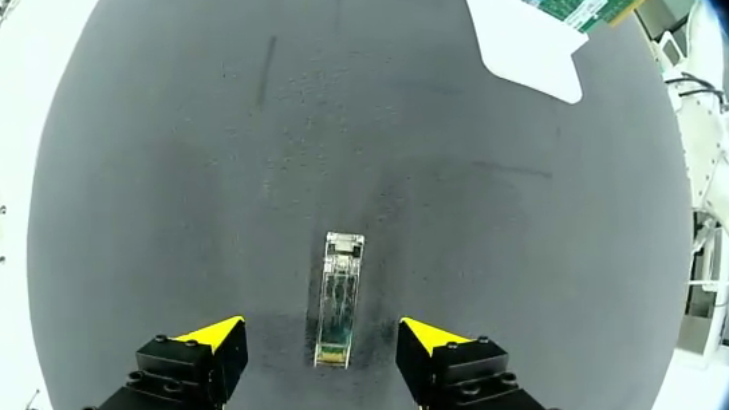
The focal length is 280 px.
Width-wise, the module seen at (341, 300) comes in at 16 mm.
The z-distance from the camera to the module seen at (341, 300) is 111 mm.
